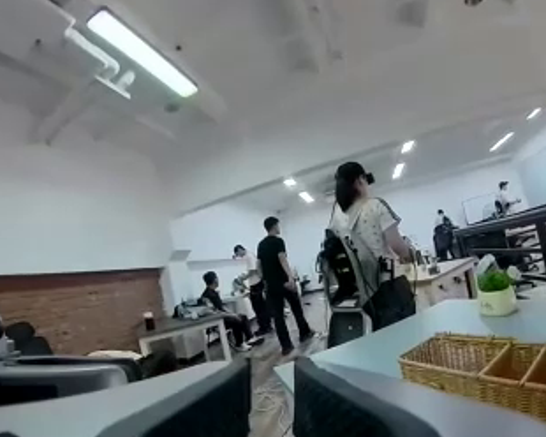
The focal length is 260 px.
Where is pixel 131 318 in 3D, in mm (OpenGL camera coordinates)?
(-1698, -1180, -2851)

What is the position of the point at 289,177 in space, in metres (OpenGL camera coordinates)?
(0.200, 0.499, -3.175)

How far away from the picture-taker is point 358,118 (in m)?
2.917

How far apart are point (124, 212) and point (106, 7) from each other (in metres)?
2.307

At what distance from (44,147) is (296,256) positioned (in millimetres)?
4870

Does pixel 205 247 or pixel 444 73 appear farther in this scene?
pixel 205 247

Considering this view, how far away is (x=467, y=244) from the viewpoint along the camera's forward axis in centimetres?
240.0

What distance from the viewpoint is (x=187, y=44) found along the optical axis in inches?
92.93

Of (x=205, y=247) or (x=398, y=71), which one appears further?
(x=205, y=247)

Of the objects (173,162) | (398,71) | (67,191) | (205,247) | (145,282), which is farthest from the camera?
(205,247)

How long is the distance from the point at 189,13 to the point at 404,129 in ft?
8.162

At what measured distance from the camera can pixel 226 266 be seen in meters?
4.859

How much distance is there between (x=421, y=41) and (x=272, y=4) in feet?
6.357

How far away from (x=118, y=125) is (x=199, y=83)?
3.732 ft

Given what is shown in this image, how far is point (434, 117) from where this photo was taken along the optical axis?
2.635 m

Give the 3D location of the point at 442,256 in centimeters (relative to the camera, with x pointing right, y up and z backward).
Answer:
(296.5, -64.6, -414.7)

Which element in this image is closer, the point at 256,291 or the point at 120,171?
the point at 120,171

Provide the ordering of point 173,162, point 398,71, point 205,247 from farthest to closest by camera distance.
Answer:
point 205,247, point 173,162, point 398,71

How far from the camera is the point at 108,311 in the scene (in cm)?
260.3

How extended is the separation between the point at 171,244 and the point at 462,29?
4.894 m

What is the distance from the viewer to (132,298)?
9.694 ft

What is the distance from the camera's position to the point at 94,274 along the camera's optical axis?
2.566m

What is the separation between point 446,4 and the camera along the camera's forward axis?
92.02 inches
